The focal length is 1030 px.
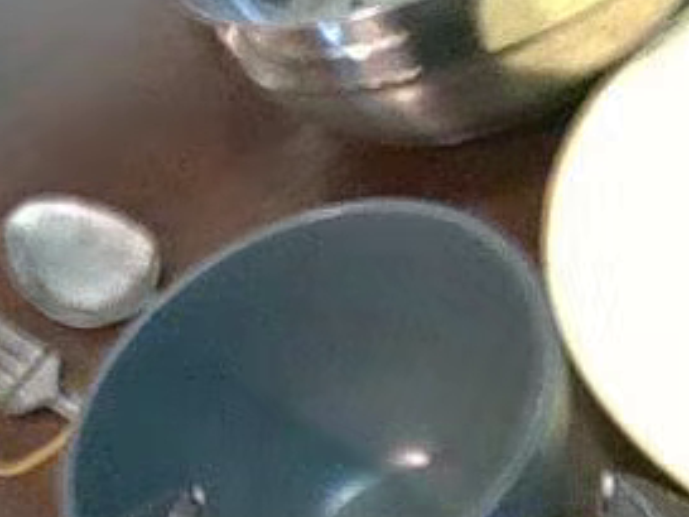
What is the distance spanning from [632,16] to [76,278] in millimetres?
175

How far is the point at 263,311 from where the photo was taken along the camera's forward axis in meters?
0.225

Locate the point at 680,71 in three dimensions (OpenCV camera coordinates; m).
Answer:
(0.085, -0.047, 0.271)

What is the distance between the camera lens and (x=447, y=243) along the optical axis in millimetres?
208

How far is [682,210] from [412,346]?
0.073m

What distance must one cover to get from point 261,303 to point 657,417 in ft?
0.280

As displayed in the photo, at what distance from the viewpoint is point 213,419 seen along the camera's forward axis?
8.72 inches

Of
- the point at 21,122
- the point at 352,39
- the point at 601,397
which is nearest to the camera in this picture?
the point at 601,397

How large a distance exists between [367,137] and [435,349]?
9.6 centimetres

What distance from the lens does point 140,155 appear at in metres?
0.378

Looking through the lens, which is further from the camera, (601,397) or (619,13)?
(619,13)

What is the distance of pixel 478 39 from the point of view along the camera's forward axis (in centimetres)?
26.1

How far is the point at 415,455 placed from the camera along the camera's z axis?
235mm

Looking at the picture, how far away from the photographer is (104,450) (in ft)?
0.667

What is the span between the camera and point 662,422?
20.0 centimetres

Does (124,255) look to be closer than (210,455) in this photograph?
No

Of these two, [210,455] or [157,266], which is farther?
[157,266]

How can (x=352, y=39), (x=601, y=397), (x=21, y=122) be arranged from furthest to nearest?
(x=21, y=122) → (x=352, y=39) → (x=601, y=397)

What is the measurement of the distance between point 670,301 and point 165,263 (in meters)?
0.162

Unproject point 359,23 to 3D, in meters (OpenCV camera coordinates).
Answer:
(0.004, -0.056, 0.258)

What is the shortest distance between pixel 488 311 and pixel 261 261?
5.0 centimetres

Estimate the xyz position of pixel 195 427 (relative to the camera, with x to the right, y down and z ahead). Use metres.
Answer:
(-0.032, 0.037, 0.219)

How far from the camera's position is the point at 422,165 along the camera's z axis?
0.305 m
